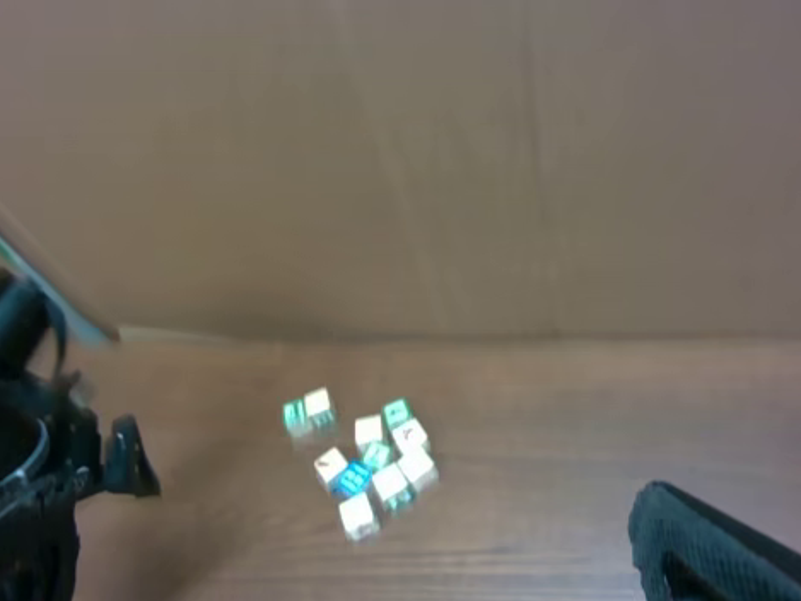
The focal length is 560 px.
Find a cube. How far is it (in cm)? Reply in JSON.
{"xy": [356, 509], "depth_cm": 56.7}
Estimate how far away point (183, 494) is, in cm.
69.2
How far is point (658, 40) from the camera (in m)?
0.40
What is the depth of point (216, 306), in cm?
84.2
